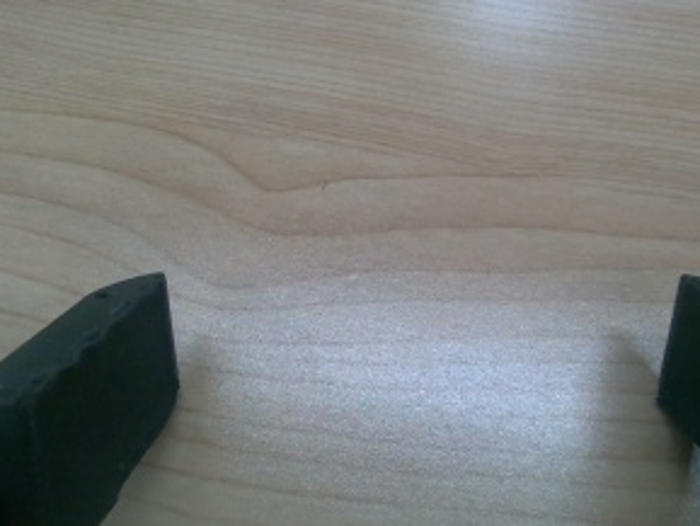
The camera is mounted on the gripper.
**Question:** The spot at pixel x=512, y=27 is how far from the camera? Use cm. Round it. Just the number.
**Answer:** 14

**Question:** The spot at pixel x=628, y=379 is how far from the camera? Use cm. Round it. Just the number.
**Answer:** 10

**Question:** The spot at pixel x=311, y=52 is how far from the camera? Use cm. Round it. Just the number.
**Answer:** 14

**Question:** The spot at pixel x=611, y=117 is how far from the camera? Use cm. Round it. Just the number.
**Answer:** 13

